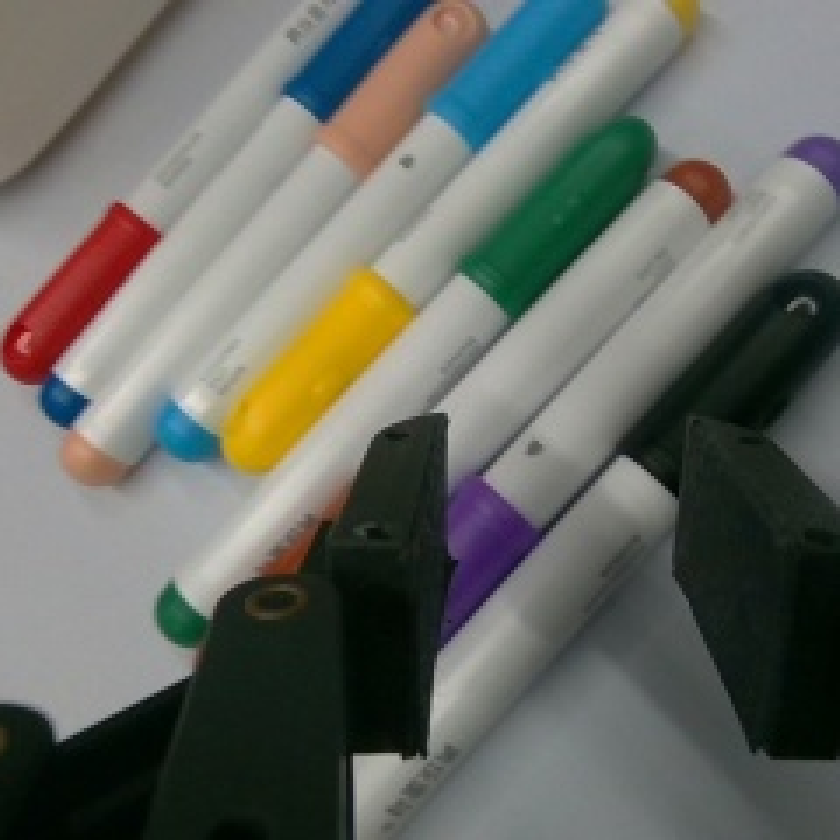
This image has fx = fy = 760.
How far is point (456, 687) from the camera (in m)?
0.125
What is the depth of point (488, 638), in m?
0.126
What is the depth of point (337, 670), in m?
0.061
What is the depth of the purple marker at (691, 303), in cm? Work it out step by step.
Actual size ~ 10.1 cm
Edges: (458, 559), (838, 143)
Size in the image = sqrt((838 - 458)**2 + (559 - 143)**2) = 563 px
Depth = focal length * actual size / size in the image = 760 * 10.1 / 563 = 13.6 cm
